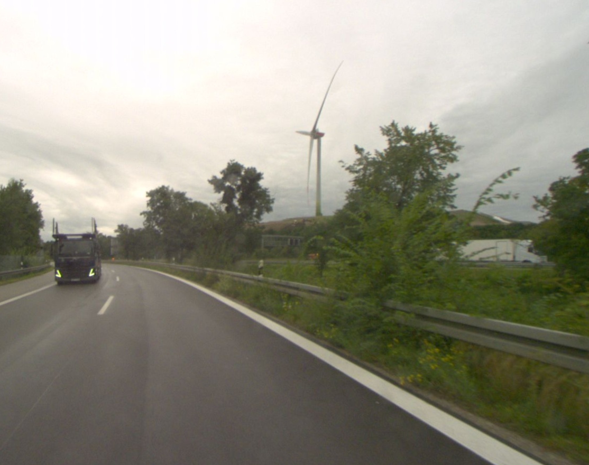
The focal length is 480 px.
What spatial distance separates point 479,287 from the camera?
20.7 ft

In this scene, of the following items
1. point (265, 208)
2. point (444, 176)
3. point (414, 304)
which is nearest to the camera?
point (414, 304)

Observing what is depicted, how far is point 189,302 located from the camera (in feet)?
50.0

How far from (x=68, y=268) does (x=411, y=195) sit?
868 inches

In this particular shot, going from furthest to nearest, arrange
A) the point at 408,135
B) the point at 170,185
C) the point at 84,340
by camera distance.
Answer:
the point at 170,185 > the point at 408,135 > the point at 84,340

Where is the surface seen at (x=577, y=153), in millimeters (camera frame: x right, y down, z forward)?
(18508, -5330, 41361)

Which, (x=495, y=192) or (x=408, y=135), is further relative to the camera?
(x=408, y=135)

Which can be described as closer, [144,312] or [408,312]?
[408,312]

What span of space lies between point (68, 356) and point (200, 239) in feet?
187

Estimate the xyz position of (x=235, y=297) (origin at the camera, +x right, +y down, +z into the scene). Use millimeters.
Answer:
(-2062, 2160, 16008)

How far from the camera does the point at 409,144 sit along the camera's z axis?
31.5 metres

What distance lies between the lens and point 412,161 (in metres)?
29.2

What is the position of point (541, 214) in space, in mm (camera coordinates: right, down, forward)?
(21990, -1425, 55057)

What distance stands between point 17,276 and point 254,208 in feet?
81.4

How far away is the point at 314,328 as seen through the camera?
921 cm

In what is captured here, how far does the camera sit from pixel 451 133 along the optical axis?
3228cm

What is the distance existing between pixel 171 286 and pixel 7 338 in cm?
1382

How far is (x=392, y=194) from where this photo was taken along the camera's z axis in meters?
32.0

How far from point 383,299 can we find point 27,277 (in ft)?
113

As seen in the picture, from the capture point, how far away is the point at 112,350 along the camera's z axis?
7.83 m

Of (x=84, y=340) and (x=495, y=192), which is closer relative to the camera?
(x=495, y=192)

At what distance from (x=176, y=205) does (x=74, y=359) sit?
6812cm

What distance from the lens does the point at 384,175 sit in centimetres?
3147
